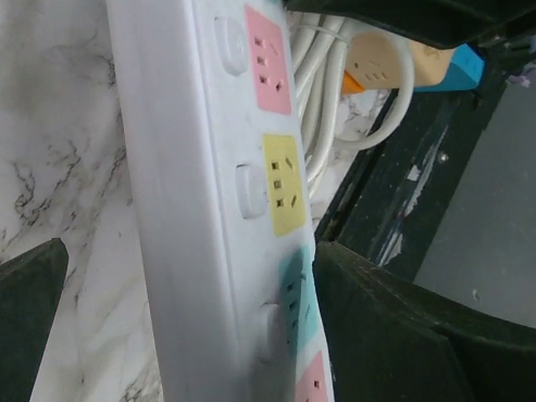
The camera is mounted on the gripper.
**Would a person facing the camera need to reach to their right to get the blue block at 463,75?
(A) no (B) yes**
(A)

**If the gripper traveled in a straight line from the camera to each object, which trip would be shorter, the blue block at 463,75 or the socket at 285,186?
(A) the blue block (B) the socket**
(B)

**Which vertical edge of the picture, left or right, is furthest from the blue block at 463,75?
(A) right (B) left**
(B)

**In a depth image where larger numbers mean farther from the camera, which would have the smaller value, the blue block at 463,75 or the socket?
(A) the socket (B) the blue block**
(A)

